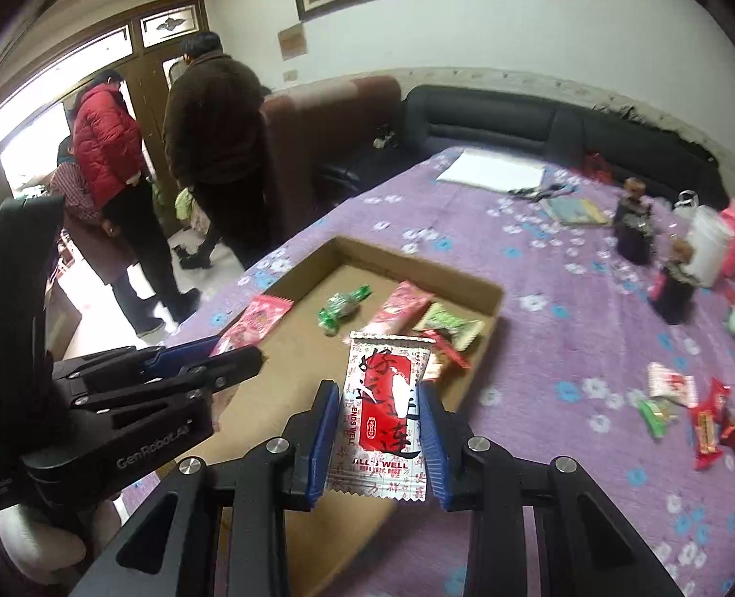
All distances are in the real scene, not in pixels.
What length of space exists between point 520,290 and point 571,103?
1.42 metres

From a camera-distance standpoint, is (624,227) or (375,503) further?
(624,227)

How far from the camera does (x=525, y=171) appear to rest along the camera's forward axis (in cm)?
49.4

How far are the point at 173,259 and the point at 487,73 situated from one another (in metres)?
2.45

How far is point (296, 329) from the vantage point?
28.7 centimetres

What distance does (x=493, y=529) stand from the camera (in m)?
0.04

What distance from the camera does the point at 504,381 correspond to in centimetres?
21.6

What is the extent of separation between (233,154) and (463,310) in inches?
44.38

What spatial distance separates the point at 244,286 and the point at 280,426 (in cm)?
19.0

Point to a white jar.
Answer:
[707,249]

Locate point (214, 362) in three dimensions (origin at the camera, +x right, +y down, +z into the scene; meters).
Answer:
(-0.076, 0.031, 0.133)

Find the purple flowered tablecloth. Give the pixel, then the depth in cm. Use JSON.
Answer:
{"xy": [562, 327], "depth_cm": 24.2}

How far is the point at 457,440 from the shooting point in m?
0.08

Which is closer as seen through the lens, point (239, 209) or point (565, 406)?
point (565, 406)

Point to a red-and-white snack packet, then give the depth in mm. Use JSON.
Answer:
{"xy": [383, 413], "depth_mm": 111}

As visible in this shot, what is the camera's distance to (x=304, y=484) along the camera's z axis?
0.07 meters

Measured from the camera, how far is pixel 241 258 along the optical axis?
1.36m

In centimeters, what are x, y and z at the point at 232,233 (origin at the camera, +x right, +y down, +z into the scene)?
(-63.1, -30.8, 127.8)

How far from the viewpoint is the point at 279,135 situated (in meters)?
1.08

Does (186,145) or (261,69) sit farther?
(261,69)
